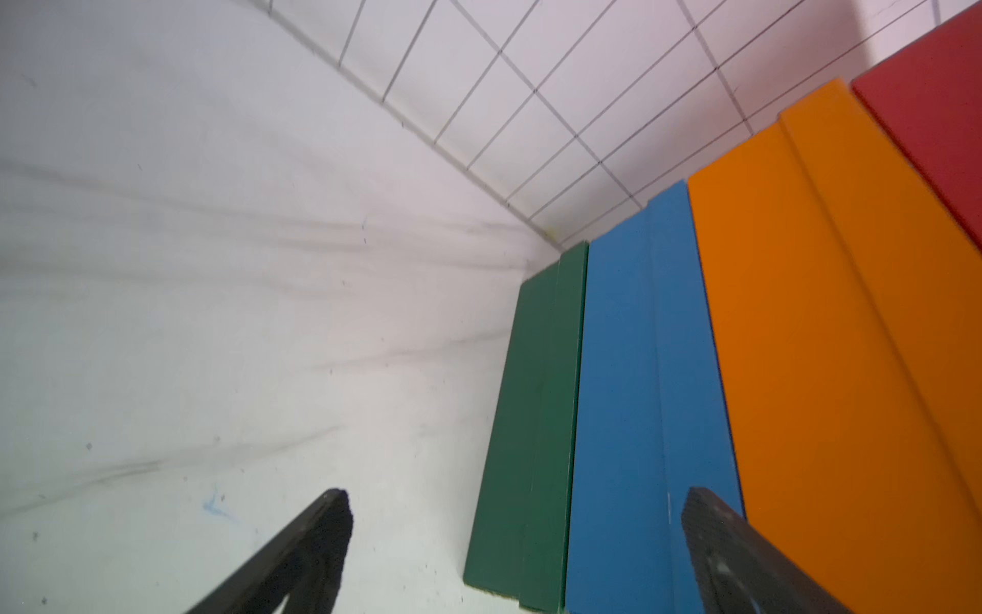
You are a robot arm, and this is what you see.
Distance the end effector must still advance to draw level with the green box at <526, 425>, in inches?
7.2in in the pointing direction.
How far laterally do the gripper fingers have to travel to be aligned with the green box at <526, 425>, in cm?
Approximately 2.3cm right.
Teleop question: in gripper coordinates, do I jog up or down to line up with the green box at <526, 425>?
Move the gripper down.
